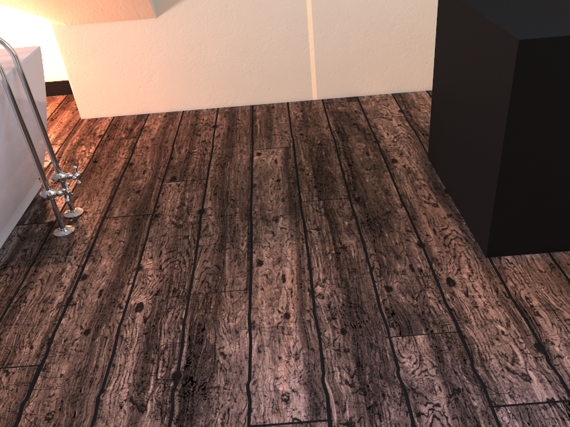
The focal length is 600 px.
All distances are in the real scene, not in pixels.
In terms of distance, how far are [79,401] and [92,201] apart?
1.22m

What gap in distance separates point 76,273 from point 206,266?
0.49 meters

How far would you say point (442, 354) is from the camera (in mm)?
1731

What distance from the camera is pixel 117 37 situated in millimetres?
3416

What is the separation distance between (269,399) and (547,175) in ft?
3.70

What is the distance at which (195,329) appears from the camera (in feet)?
6.25

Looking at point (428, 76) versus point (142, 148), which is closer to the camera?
point (142, 148)

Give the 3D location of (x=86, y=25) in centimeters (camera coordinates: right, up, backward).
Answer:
(-111, 105, -337)

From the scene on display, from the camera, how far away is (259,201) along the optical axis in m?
2.60

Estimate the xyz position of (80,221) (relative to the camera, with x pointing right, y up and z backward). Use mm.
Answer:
(-876, -36, -2561)

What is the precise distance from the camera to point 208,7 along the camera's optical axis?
335 centimetres

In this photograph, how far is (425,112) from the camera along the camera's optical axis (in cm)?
335

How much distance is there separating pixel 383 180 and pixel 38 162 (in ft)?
4.72

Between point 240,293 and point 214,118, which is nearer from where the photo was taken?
point 240,293

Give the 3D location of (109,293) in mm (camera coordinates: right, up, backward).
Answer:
(-623, -282, -2107)

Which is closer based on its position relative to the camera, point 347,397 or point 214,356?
point 347,397

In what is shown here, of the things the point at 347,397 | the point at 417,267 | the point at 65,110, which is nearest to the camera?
the point at 347,397

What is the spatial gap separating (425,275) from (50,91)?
311 cm

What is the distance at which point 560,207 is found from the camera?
1.99 meters

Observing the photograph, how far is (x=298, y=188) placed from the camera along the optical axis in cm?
268

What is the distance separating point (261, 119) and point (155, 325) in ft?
5.83

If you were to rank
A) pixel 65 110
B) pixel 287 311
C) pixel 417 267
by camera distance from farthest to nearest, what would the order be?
pixel 65 110 → pixel 417 267 → pixel 287 311

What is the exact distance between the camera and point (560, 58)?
1699 mm
